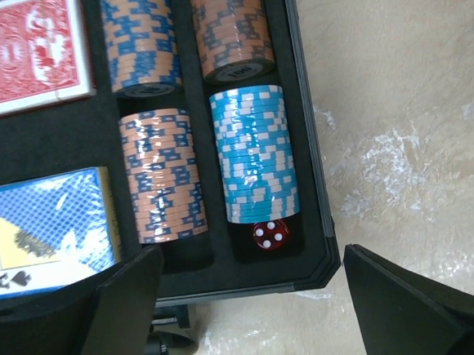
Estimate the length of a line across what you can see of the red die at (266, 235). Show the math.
Actual span ≈ 2.1 cm
Edges: (253, 238), (290, 232)
Span in the image = √((290 - 253)² + (238 - 232)²) = 37 px
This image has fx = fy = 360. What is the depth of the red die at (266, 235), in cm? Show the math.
Depth = focal length · actual span / span in the image = 360 · 2.1 / 37 = 20.4 cm
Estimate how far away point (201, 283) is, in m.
0.198
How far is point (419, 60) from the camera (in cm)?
22.9
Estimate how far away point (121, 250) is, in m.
0.203
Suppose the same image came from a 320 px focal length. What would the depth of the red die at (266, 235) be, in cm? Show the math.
Depth = focal length · actual span / span in the image = 320 · 2.1 / 37 = 18.2 cm
